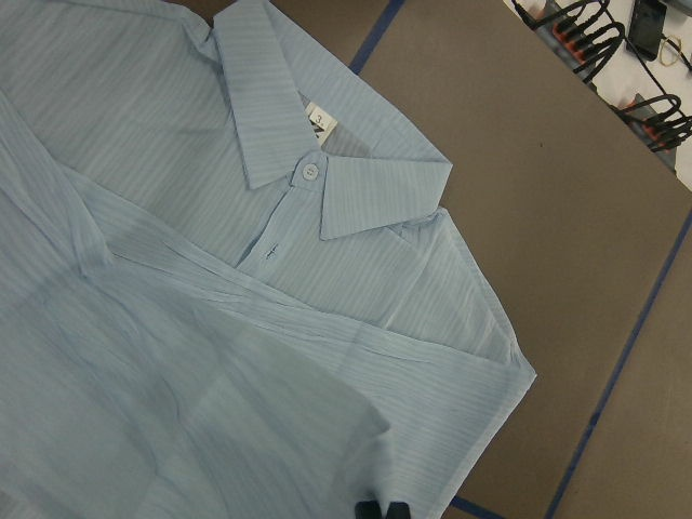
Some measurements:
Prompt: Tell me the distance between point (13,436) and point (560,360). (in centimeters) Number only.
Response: 45.2

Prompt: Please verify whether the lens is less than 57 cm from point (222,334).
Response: Yes

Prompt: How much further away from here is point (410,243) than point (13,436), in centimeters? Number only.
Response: 10.7

